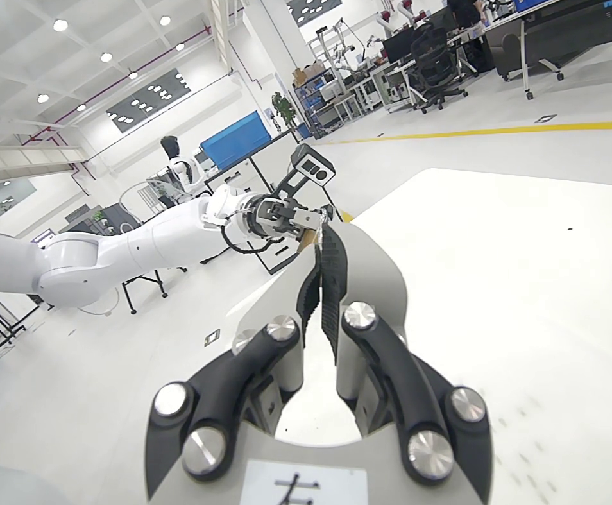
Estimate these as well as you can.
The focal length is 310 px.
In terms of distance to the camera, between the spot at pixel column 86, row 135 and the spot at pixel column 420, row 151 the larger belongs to the spot at pixel column 86, row 135.
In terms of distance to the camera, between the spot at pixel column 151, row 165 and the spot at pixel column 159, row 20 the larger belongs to the spot at pixel column 151, row 165.
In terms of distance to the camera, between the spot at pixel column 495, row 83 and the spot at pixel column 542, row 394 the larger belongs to the spot at pixel column 495, row 83.
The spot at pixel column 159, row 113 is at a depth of 5.85 meters.
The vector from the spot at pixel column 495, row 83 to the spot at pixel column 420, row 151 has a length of 1.60 meters.
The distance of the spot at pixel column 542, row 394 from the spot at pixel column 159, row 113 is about 7.00 meters.
